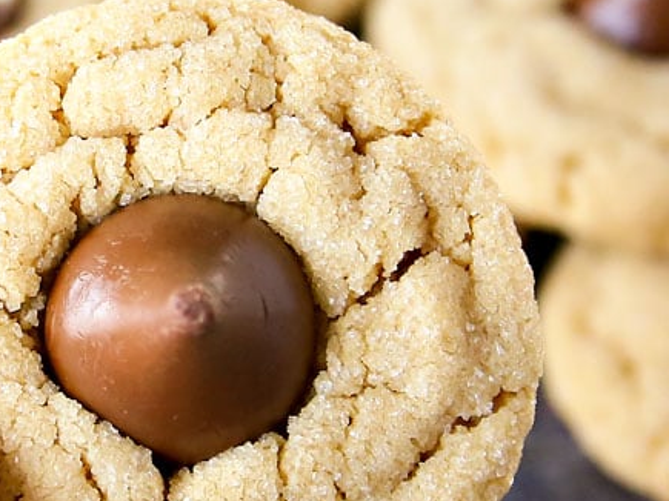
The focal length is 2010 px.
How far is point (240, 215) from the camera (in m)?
0.172
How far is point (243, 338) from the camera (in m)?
0.165
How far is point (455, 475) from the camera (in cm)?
17.4
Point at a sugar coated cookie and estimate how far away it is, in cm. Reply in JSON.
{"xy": [186, 321], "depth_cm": 16.2}
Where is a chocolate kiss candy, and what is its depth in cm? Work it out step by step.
Position in the image: (182, 325)
Endpoints: (59, 272), (308, 380)
Size in pixels = √((308 − 59)² + (380 − 272)²) = 271 px
True size ≈ 2.3 cm
Depth = focal length × true size / size in pixels = 2010 × 2.3 / 271 = 17.1 cm
